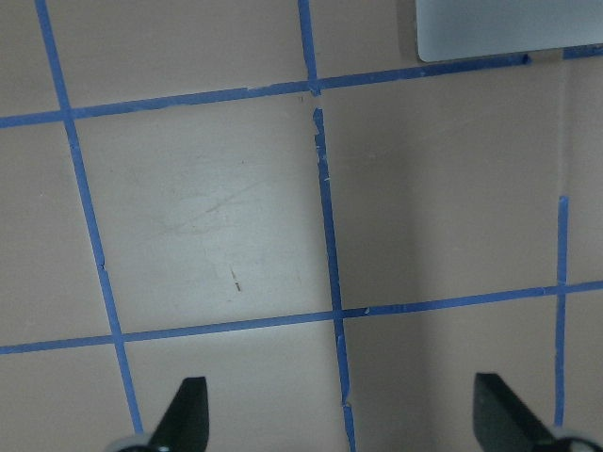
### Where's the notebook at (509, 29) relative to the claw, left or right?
right

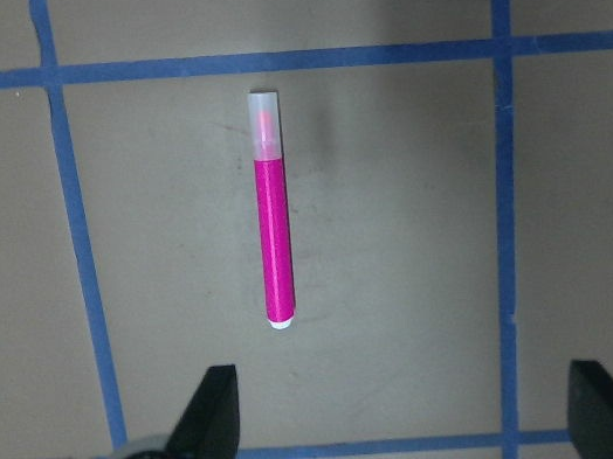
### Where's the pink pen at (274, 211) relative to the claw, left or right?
left

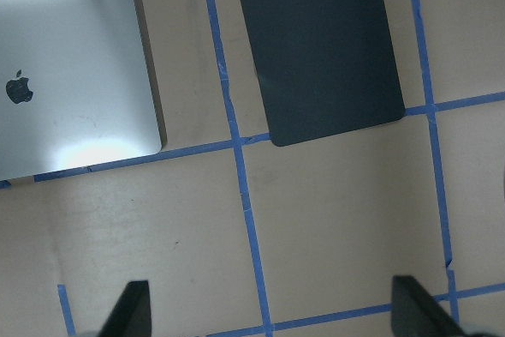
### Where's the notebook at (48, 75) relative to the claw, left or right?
left

